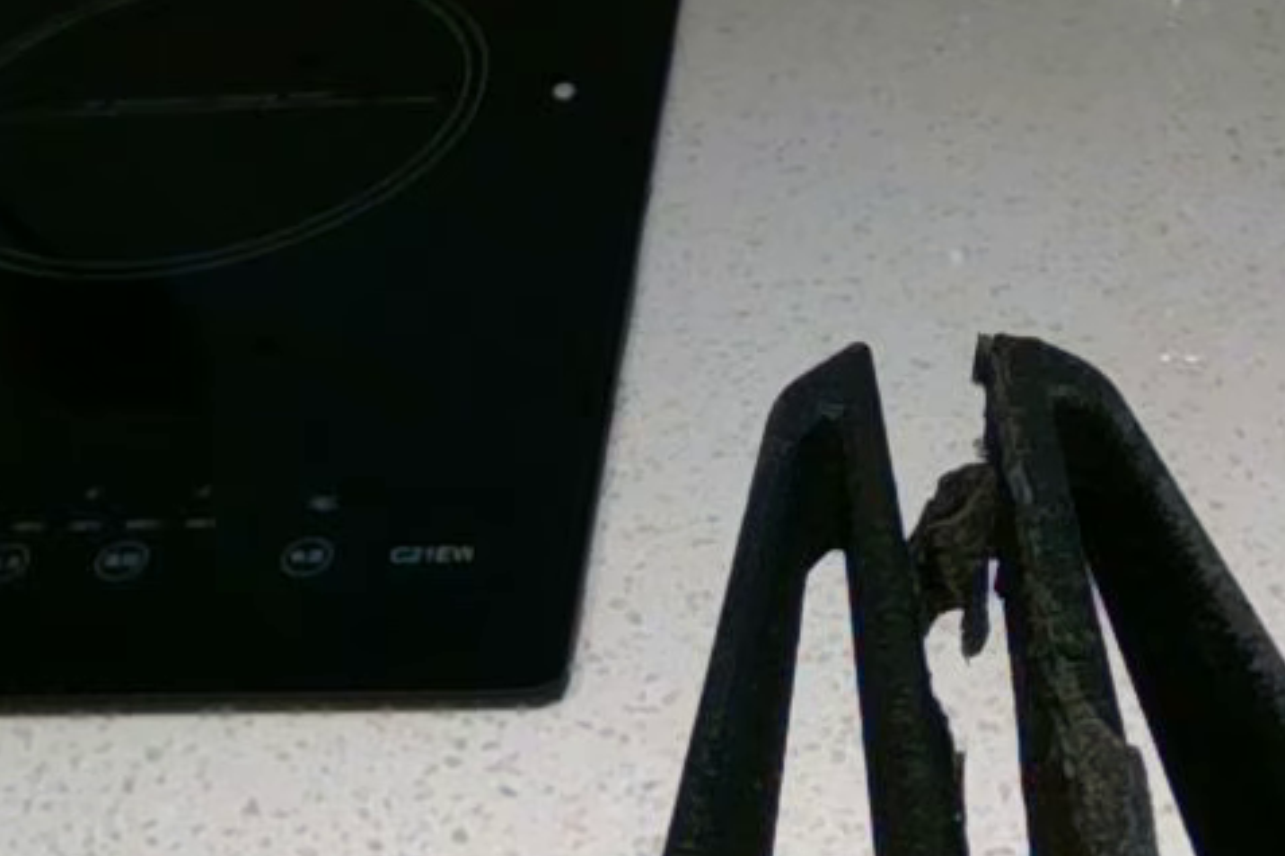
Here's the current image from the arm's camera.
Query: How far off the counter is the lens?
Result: About 12.4 in.
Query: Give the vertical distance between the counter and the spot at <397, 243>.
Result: About 0.0 in.
